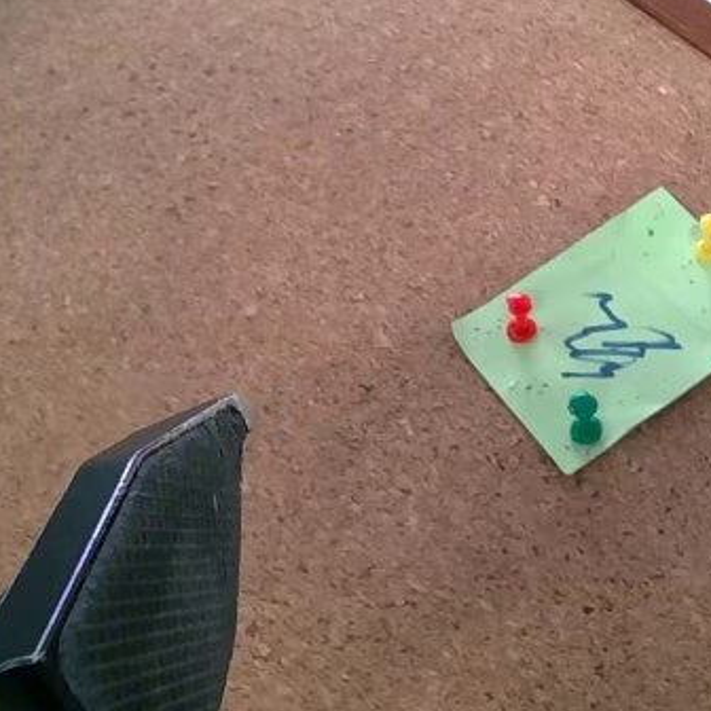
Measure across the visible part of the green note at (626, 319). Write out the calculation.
True span ~ 5.1 cm
Edge pixels: (573, 245), (679, 394)
Span in pixels = sqrt((679 - 573)**2 + (394 - 245)**2) = 183 px
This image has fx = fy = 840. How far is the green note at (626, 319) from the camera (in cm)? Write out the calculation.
Distance from the camera = focal length * true span / span in pixels = 840 * 5.1 / 183 = 23.4 cm
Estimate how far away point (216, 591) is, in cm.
8.7
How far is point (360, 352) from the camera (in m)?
0.220
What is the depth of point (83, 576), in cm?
6.6
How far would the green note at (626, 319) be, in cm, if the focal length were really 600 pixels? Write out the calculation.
Distance from the camera = focal length * true span / span in pixels = 600 * 5.1 / 183 = 16.7 cm
